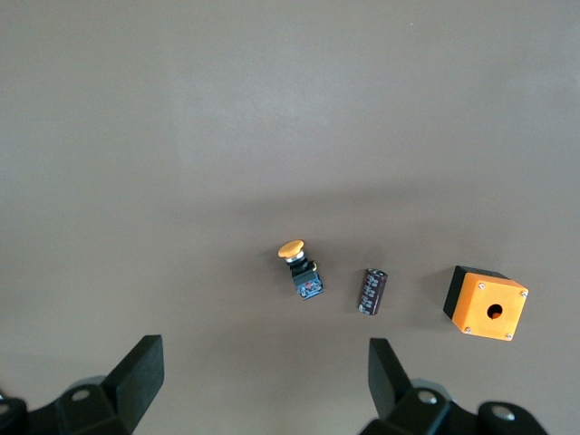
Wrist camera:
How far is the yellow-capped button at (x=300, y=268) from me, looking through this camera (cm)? Somewhere near 49.0 cm.
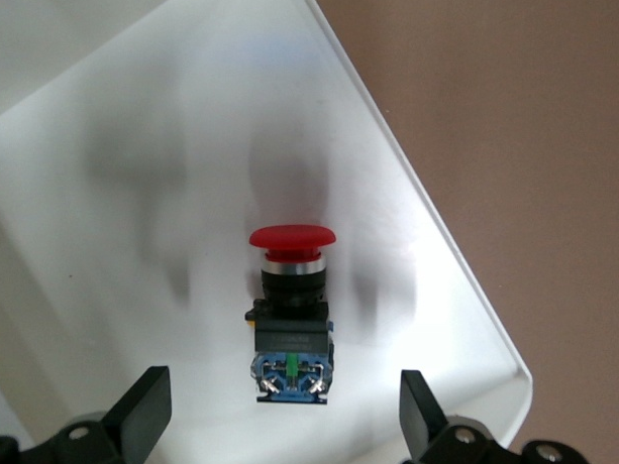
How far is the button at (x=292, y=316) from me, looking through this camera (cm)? Somewhere near 17.2 cm.
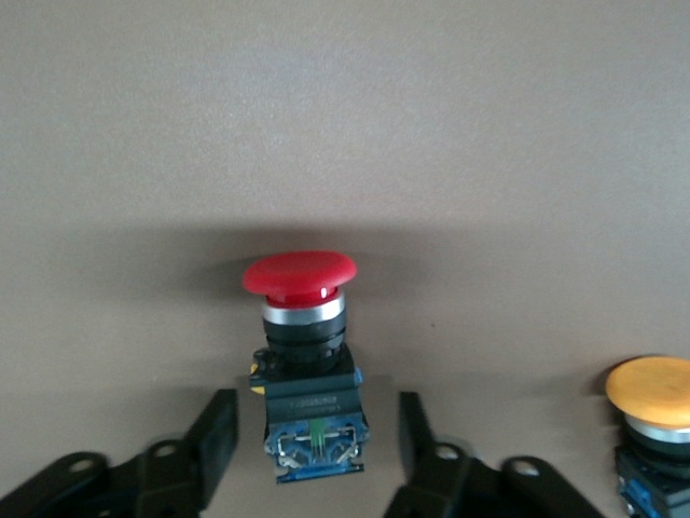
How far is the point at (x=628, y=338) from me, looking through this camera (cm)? Somewhere near 17.7 cm.
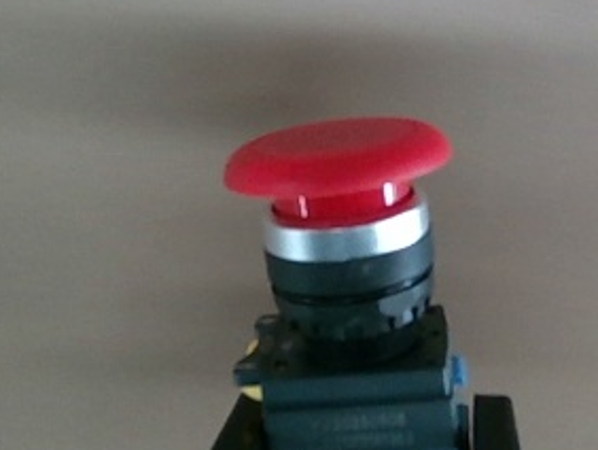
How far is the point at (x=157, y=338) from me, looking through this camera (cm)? Somewhere near 28.0 cm.
